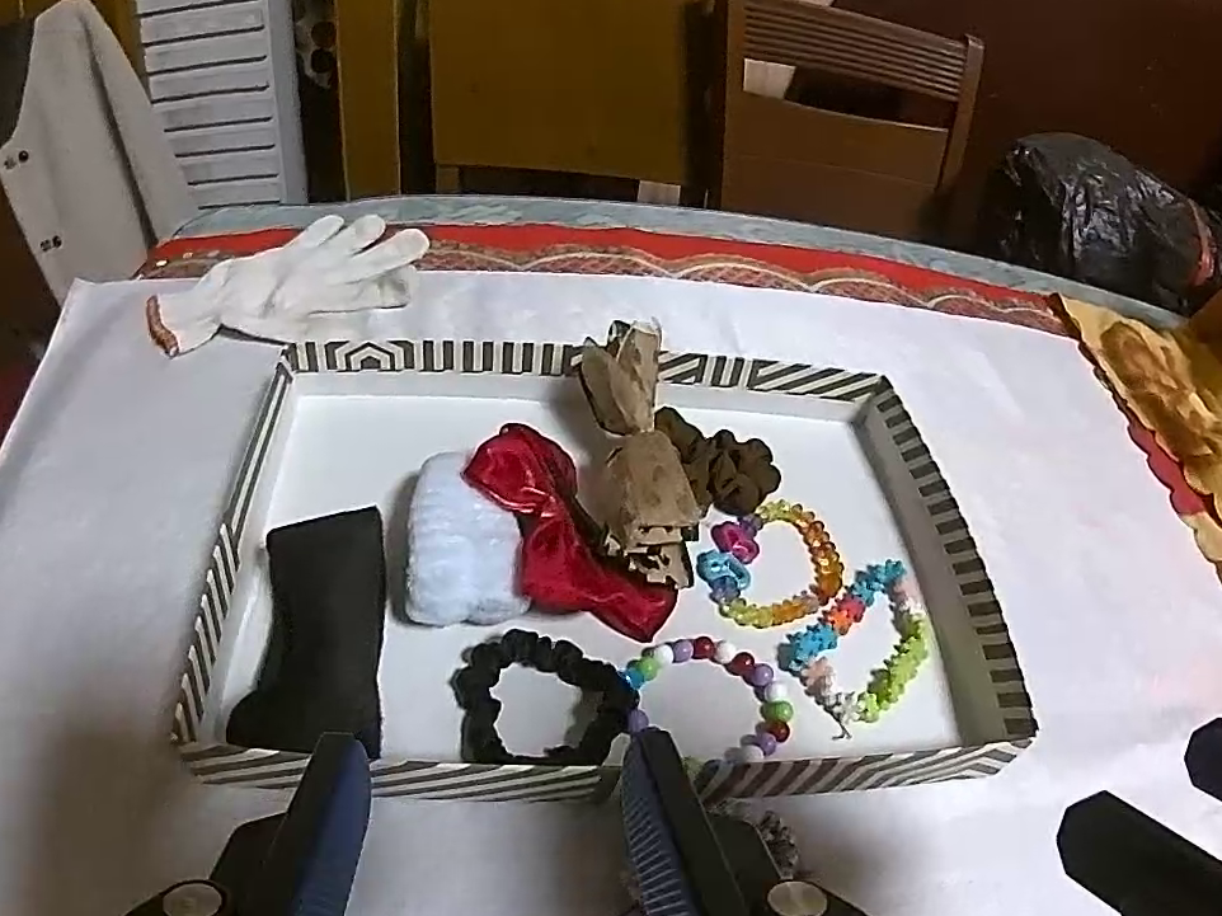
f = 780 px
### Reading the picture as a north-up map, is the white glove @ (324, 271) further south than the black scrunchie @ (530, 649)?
no

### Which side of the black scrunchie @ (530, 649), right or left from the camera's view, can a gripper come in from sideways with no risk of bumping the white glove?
right

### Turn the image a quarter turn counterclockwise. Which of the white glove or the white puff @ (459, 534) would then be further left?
the white glove

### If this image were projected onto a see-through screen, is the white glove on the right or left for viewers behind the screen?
right

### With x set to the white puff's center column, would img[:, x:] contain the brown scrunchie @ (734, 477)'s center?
yes

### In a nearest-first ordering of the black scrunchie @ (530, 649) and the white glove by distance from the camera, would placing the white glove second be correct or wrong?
correct

